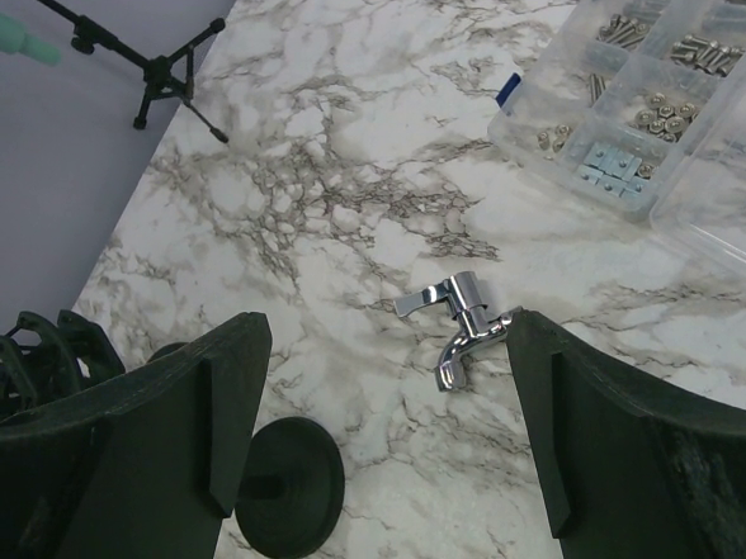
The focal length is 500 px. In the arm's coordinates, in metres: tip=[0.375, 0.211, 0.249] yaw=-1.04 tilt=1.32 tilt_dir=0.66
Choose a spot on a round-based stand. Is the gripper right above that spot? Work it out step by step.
Round-based stand: pixel (292, 488)
Spot straight below the gripper: (561, 407)
Error right in the image ≈ -0.217 m
Error up in the image ≈ -0.049 m
Image right, in the arm's axes = (cos(yaw), sin(yaw)) = (cos(-1.04), sin(-1.04)) = (0.506, -0.862)
Image up, in the arm's axes = (-sin(yaw), cos(yaw)) = (0.862, 0.506)
Move = error right * image right + error up * image up = -0.217 * (0.506, -0.862) + (-0.049) * (0.862, 0.506) = (-0.152, 0.162) m
Target = tip + move = (0.375, 0.211) + (-0.152, 0.162) = (0.223, 0.373) m
Length of the move = sqrt((-0.152)^2 + 0.162^2) = 0.222 m
Lined up (within 0.02 m)? 0.222 >= 0.02, so no
